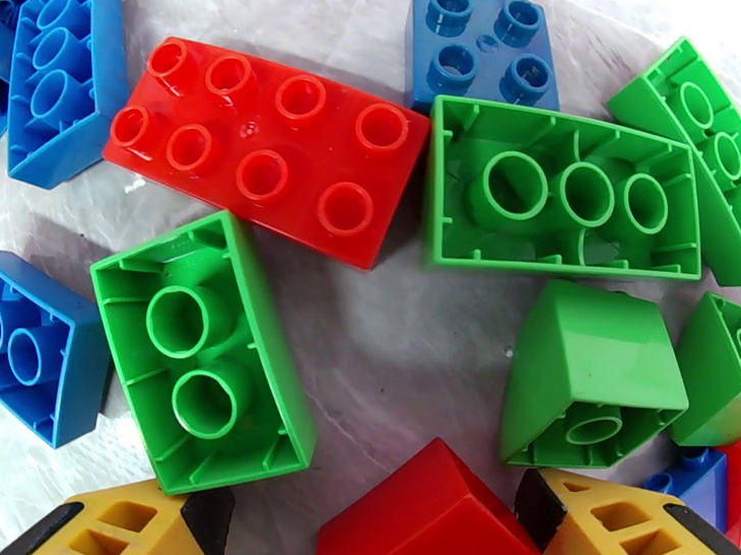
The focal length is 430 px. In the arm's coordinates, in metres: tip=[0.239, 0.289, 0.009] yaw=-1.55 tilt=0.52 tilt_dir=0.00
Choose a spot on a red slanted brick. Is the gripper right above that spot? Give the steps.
Red slanted brick: at (428, 534)
Where the gripper would land: (378, 494)
Error right in the image ≈ 0.008 m
Error up in the image ≈ 0.004 m
Image right, in the arm's axes = (cos(yaw), sin(yaw)) = (cos(-1.55), sin(-1.55)) = (0.021, -1.000)
Image up, in the arm's axes = (-sin(yaw), cos(yaw)) = (1.000, 0.021)
Move = error right · image right + error up · image up = 0.008 · (0.021, -1.000) + 0.004 · (1.000, 0.021) = (0.004, -0.008) m
Goal = tip + move = (0.239, 0.289) + (0.004, -0.008) = (0.243, 0.281) m
Length of the move = √(0.004² + (-0.008)²) = 0.009 m
Lined up (within 0.02 m)? 0.009 < 0.02, so yes
